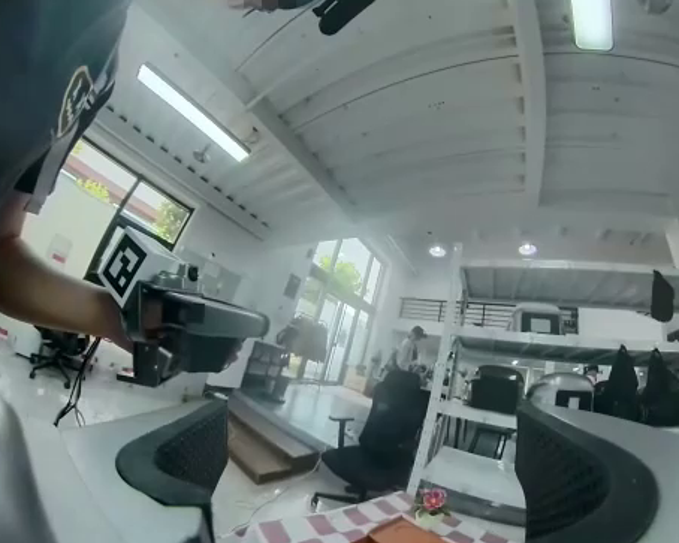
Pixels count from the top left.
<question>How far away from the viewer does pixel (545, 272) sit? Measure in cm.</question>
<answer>Looks like 99.2 cm.</answer>
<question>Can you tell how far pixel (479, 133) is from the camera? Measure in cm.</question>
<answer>The depth is 142.2 cm.</answer>
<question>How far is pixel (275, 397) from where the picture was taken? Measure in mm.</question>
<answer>It's 3187 mm away.</answer>
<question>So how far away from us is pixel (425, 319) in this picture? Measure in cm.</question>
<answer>Maybe 609.4 cm.</answer>
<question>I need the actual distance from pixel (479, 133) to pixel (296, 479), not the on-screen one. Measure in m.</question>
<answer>Roughly 3.219 m.</answer>
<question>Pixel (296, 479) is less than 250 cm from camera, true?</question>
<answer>Yep</answer>
